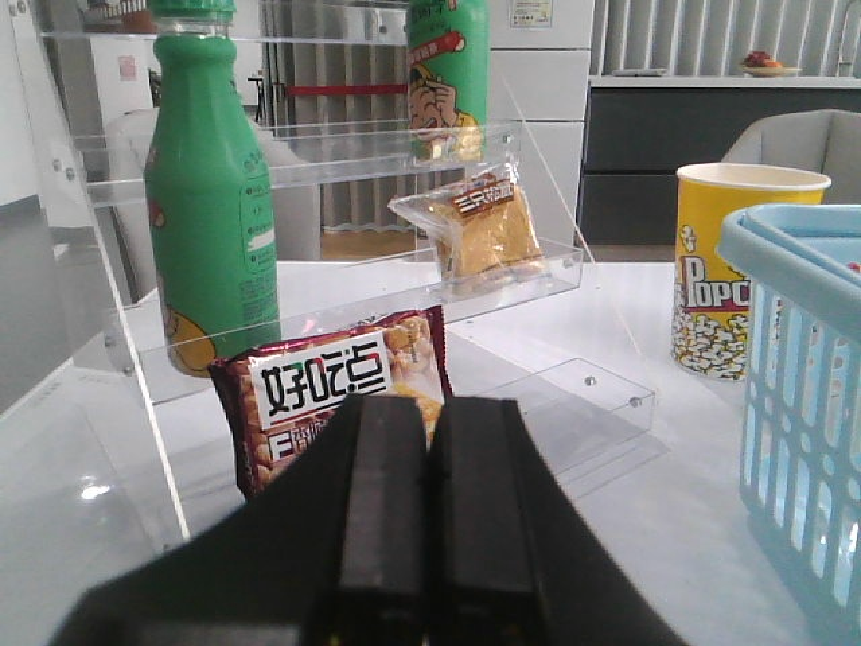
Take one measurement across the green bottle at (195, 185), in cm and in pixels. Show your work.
Real size ≈ 6.3 cm
Edge pixels: (145, 191), (269, 178)
Apparent size = sqrt((269 - 145)^2 + (191 - 178)^2) = 125 px
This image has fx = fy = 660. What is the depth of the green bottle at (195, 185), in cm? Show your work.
Distance from the camera = focal length * real size / apparent size = 660 * 6.3 / 125 = 33.3 cm
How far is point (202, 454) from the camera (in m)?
0.484
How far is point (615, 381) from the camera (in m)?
0.595
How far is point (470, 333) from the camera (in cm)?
70.2
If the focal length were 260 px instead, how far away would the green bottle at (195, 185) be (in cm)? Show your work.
Distance from the camera = focal length * real size / apparent size = 260 * 6.3 / 125 = 13.1 cm
